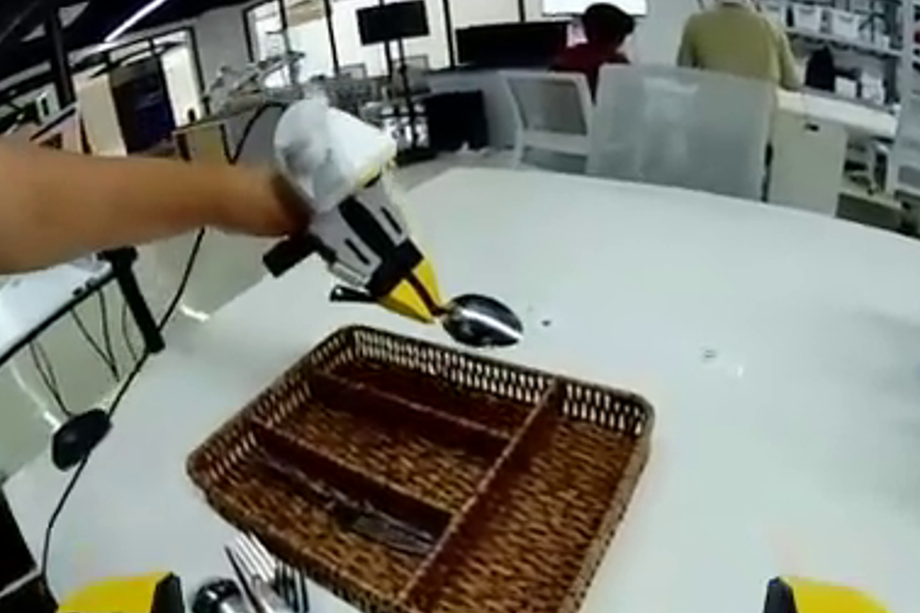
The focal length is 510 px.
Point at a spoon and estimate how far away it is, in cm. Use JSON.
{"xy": [480, 317], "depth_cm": 41.2}
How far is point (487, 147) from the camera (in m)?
4.405
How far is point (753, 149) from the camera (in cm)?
93.7
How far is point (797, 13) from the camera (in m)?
3.165
